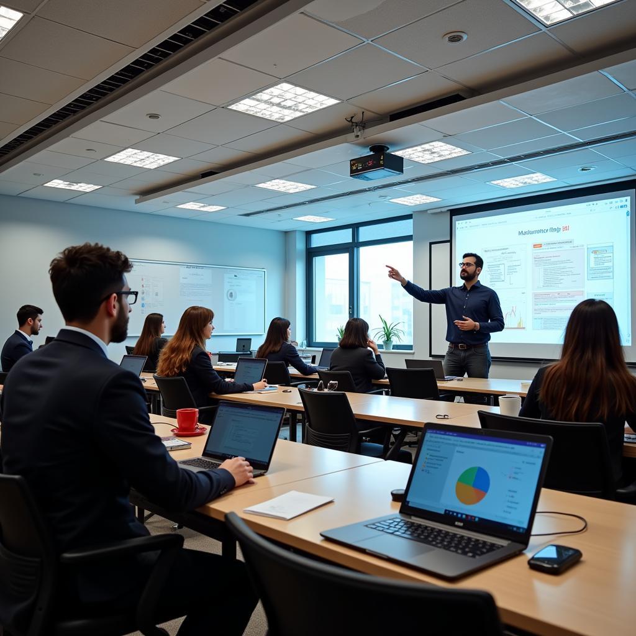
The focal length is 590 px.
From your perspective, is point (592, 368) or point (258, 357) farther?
point (258, 357)

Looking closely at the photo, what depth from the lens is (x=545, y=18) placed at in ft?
11.8

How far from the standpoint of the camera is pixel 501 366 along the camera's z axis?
8.37 meters

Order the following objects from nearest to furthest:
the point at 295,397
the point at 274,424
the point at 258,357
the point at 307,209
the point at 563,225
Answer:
the point at 274,424
the point at 295,397
the point at 258,357
the point at 563,225
the point at 307,209

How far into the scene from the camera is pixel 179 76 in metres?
4.27

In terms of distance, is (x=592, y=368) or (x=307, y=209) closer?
(x=592, y=368)

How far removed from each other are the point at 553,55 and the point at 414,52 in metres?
0.99

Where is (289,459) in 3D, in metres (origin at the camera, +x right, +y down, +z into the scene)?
(-0.10, 0.52, 2.19)

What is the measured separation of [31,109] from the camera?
522 centimetres

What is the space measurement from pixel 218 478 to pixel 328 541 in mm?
468

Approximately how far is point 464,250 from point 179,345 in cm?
538

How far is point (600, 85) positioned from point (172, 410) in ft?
12.8

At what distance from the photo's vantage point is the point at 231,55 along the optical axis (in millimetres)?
3977

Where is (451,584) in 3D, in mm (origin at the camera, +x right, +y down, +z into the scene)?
(253, 506, 1126)

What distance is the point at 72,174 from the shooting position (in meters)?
7.04

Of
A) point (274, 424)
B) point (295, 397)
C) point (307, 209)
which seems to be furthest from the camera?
point (307, 209)

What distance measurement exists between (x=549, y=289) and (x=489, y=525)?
687 cm

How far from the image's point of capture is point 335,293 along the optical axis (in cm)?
1091

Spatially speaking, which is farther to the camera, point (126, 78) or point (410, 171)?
point (410, 171)

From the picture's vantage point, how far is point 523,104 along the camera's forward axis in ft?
15.4

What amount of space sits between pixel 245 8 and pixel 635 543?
140 inches

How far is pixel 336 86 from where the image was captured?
15.0 feet

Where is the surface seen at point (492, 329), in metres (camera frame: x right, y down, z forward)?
(1.60, 0.11, 5.44)
